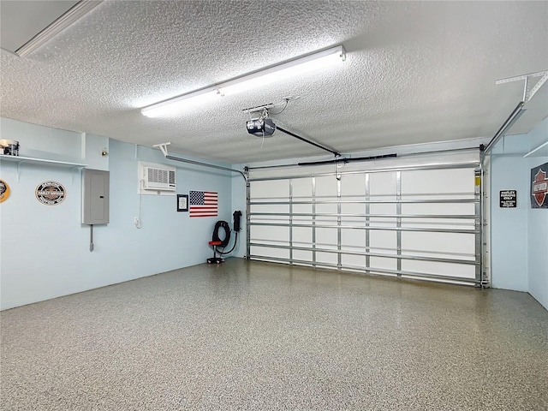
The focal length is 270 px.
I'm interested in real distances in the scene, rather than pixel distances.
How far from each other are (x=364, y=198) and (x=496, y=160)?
221 centimetres

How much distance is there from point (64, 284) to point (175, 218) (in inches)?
88.9

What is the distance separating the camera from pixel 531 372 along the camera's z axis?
2203 mm

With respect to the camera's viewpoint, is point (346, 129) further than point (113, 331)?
Yes

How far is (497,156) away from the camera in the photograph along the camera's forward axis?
14.9 ft

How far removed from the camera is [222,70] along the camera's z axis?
236 centimetres

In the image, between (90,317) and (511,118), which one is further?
(90,317)

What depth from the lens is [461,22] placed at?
5.68 ft

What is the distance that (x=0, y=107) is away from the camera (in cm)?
322

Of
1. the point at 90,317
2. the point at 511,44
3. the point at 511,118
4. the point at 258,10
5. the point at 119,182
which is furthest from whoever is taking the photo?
the point at 119,182

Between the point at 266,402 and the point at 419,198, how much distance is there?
451 centimetres

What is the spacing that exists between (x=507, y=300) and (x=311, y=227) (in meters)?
3.53

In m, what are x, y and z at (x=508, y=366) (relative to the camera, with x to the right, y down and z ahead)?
(1.96, 1.35, 2.29)

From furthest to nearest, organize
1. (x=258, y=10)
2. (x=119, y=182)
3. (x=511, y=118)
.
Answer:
(x=119, y=182), (x=511, y=118), (x=258, y=10)

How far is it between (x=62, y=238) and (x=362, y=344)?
443cm

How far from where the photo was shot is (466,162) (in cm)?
473

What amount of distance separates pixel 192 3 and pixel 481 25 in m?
1.81

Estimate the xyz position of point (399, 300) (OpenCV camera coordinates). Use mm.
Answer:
(1809, 1377, 3938)

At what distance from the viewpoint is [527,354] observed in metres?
2.47

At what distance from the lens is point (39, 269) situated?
3.93 meters

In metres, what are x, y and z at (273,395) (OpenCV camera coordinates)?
(0.00, 1.36, 1.96)

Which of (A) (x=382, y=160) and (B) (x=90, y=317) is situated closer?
(B) (x=90, y=317)

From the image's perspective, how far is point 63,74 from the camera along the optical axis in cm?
241
